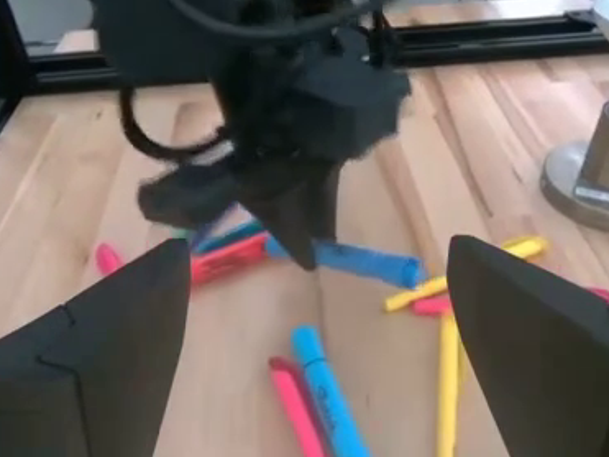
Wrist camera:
(1) I need to line up with the blue marker at pixel column 330, row 403. How far sideways? Answer in a sentence.
Solution: The side-to-side move that centers the gripper on the blue marker at pixel column 330, row 403 is 2.2cm to the right.
(2) How far in front of the end effector tip, along its axis, is the blue marker at pixel column 330, row 403? Answer in a sentence.
Solution: Counting only the direction the gripper points, the blue marker at pixel column 330, row 403 is ahead of the jaw tips by 14.1cm.
